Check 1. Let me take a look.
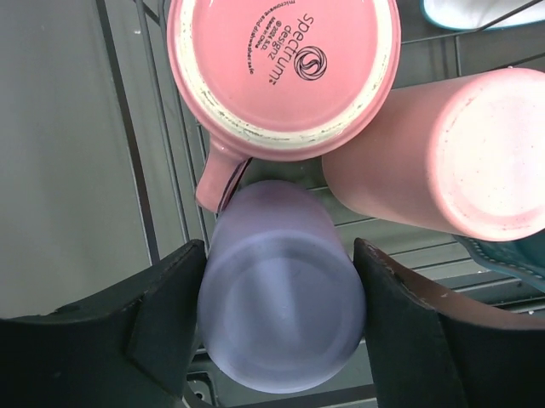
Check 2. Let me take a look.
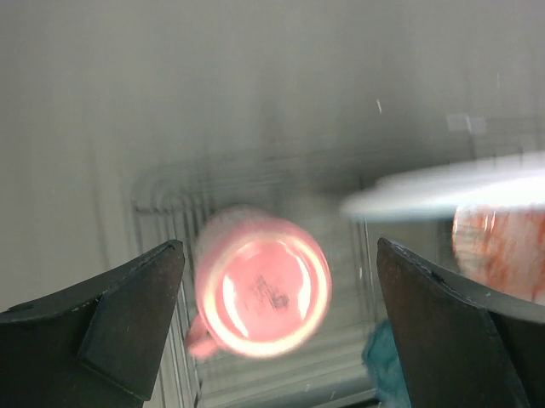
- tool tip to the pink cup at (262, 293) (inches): 2.6
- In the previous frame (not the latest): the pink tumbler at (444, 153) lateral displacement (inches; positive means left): -2.3
